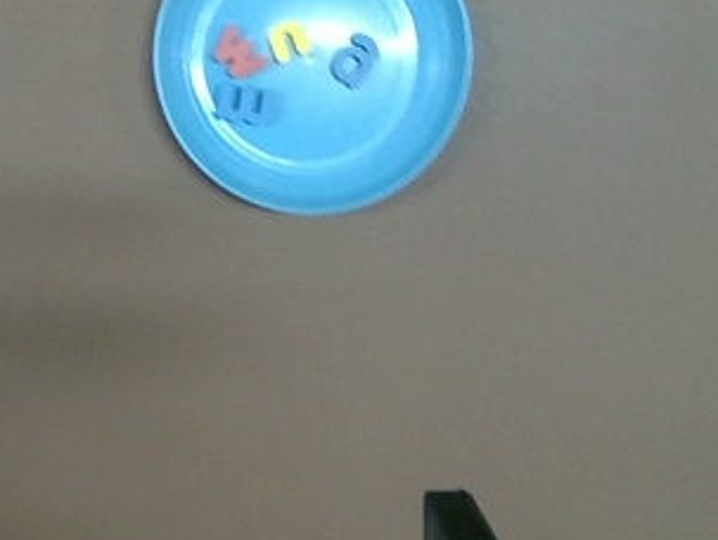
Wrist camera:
Depth estimate for the surface at (x=268, y=112), please. Report lengths in inches. From where the picture was taken, the surface at (x=268, y=112) is about 23.0 inches away.
Determine the distance from the surface at (x=617, y=297) to the surface at (x=671, y=181). Report lengths in inches. The direct distance between the surface at (x=617, y=297) and the surface at (x=671, y=181) works out to 3.3 inches.
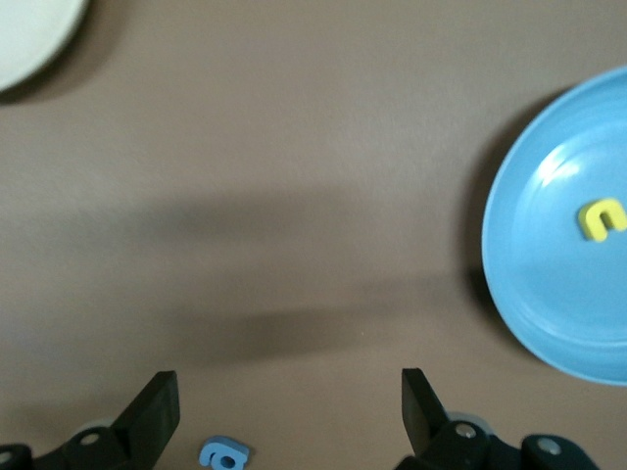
Depth estimate for the surface at (x=174, y=352), please. Report lengths in inches. From where the picture was taken, the surface at (x=174, y=352) is about 10.7 inches away.
Determine the distance from the surface at (x=254, y=344) to the surface at (x=211, y=335). Report lengths in inches. The direct distance between the surface at (x=254, y=344) and the surface at (x=211, y=335) works out to 1.2 inches.
